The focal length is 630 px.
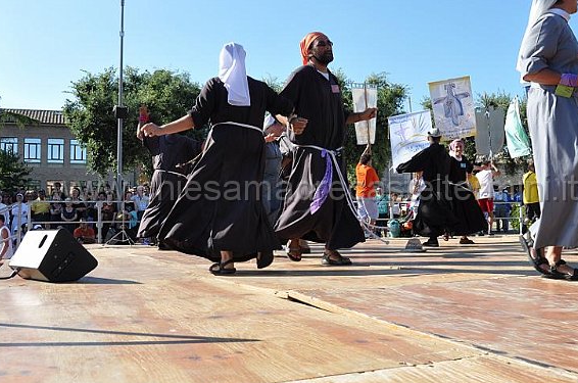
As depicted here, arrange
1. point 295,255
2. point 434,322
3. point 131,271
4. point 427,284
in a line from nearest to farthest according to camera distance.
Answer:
1. point 434,322
2. point 427,284
3. point 131,271
4. point 295,255

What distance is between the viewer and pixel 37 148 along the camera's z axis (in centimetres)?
5544

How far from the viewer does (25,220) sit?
57.0 feet

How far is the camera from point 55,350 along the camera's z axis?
191cm

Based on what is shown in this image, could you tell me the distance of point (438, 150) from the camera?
9092mm

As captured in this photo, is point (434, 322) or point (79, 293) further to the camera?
point (79, 293)

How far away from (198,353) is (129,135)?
35.0 m

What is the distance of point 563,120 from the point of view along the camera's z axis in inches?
150

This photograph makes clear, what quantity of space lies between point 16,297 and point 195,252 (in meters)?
1.79

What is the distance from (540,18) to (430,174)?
513 centimetres

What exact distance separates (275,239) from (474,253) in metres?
2.59

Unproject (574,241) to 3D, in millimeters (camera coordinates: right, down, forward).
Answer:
(1688, 296, 3629)

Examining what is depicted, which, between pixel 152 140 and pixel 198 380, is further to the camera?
pixel 152 140

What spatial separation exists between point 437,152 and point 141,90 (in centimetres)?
3131

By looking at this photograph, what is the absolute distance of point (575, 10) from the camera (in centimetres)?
402

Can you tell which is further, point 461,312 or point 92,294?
point 92,294

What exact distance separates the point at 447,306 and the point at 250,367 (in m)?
1.17

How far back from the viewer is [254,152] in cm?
529

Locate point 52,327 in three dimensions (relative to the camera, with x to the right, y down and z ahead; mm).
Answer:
(-878, 505, 2368)

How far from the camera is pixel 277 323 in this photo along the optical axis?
90.4 inches

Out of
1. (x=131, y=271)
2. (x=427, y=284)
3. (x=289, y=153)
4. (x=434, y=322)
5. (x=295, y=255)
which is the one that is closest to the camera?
(x=434, y=322)

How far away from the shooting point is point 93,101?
34.8 metres

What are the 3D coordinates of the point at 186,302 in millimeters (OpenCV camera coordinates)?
(-484, 526, 2980)
